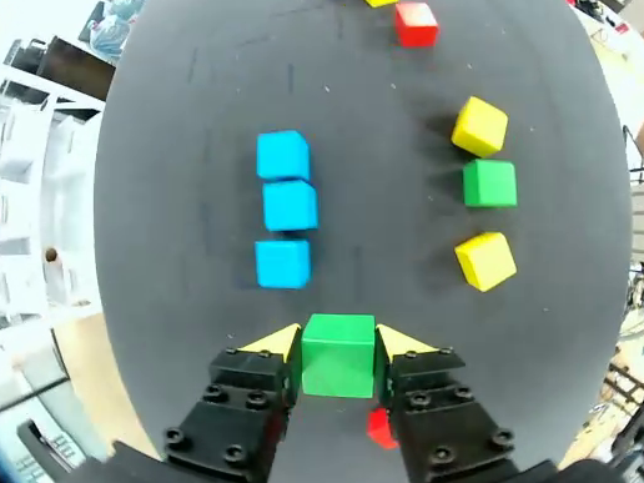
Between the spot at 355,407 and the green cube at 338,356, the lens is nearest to the green cube at 338,356.
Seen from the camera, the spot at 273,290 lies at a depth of 8.3 inches.
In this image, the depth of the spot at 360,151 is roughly 7.5 inches.
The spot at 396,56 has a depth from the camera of 7.0 inches.
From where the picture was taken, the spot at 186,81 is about 8.5 inches away.
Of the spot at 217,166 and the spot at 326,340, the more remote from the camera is the spot at 217,166.
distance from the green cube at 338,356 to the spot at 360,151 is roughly 5.8 inches
